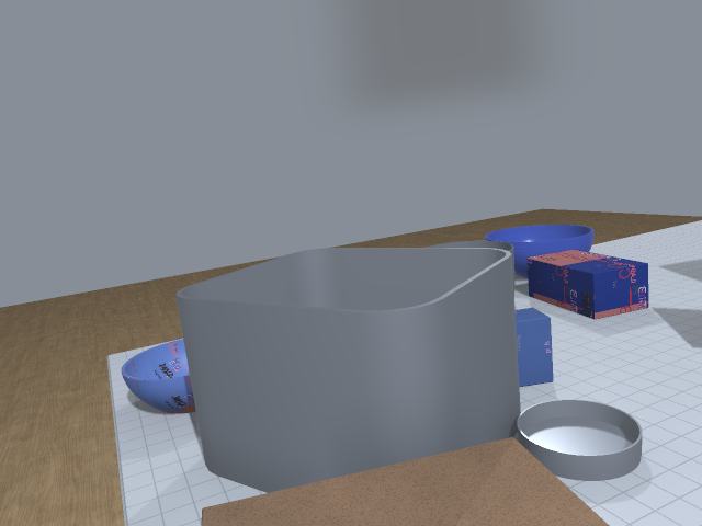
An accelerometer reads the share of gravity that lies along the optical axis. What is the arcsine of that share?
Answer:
about 11°
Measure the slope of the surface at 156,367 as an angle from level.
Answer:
about 63°
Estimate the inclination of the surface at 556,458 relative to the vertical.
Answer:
about 2°
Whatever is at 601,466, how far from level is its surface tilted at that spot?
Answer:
about 87°
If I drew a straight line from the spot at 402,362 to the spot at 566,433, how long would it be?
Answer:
about 165 millimetres
